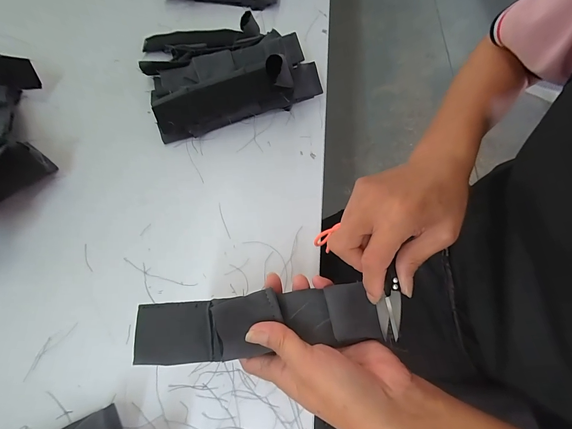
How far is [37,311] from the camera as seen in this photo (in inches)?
12.29

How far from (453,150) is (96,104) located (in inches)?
18.51

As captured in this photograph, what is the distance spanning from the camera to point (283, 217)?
1.218ft

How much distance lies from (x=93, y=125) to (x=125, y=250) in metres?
0.211

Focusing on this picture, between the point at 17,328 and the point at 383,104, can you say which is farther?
the point at 383,104

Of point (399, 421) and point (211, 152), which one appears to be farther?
point (211, 152)

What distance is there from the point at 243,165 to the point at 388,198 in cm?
25.1

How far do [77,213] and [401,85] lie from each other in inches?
62.77

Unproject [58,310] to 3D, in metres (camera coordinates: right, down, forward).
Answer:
(-0.243, 0.102, 0.314)

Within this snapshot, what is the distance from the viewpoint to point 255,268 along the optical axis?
34.1cm

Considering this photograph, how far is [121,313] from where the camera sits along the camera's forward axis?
0.315 m

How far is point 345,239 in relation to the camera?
206 millimetres

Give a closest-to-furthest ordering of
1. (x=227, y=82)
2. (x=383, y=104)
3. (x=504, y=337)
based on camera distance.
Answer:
(x=504, y=337), (x=227, y=82), (x=383, y=104)

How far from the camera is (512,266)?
0.224 metres

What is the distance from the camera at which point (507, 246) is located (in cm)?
23.0

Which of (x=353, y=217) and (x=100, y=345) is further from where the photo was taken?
(x=100, y=345)

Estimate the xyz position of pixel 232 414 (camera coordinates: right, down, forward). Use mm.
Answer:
(-51, 190, 280)

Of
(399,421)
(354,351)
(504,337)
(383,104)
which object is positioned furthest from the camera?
(383,104)

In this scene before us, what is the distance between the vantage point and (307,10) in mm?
675

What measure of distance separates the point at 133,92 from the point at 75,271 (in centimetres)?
27.4

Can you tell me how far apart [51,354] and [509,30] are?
0.537 m

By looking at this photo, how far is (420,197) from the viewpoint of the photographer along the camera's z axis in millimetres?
197

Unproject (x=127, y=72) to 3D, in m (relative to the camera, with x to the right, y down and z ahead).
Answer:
(-0.240, -0.214, 0.445)
